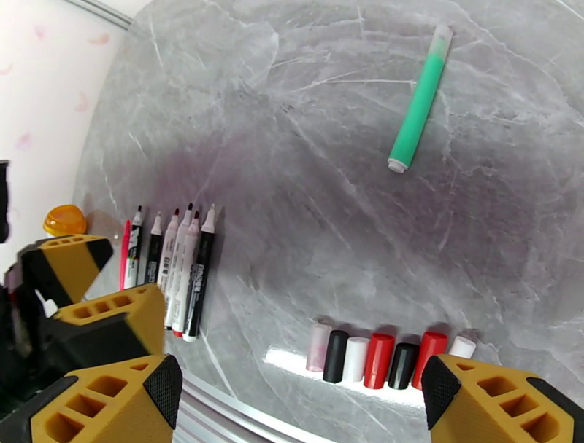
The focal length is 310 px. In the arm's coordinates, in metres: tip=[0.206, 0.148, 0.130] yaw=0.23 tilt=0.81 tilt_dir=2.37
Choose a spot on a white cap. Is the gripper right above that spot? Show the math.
White cap: pixel (358, 345)
Where the gripper would land: (396, 322)
Offset right in the image ≈ -0.024 m
Offset up in the image ≈ -0.014 m
Image right, in the arm's axes = (cos(yaw), sin(yaw)) = (cos(0.23), sin(0.23)) = (0.974, 0.228)
Image up, in the arm's axes = (-sin(yaw), cos(yaw)) = (-0.228, 0.974)
Move = offset right · image right + offset up · image up = -0.024 · (0.974, 0.228) + (-0.014) · (-0.228, 0.974) = (-0.020, -0.019) m
New position = tip + move = (0.206, 0.148) + (-0.020, -0.019) = (0.186, 0.129) m
Length of the move = √((-0.020)² + (-0.019)²) = 0.028 m
Lined up (within 0.02 m)? 0.028 ≥ 0.02, so no
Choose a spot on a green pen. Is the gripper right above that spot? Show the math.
Green pen: pixel (402, 153)
Where the gripper would land: (396, 322)
Offset right in the image ≈ 0.014 m
Offset up in the image ≈ 0.113 m
Image right, in the arm's axes = (cos(yaw), sin(yaw)) = (cos(0.23), sin(0.23)) = (0.974, 0.228)
Image up, in the arm's axes = (-sin(yaw), cos(yaw)) = (-0.228, 0.974)
Move = offset right · image right + offset up · image up = 0.014 · (0.974, 0.228) + 0.113 · (-0.228, 0.974) = (-0.012, 0.113) m
New position = tip + move = (0.206, 0.148) + (-0.012, 0.113) = (0.194, 0.261) m
Length of the move = √((-0.012)² + 0.113²) = 0.114 m
Lined up (within 0.02 m)? 0.114 ≥ 0.02, so no
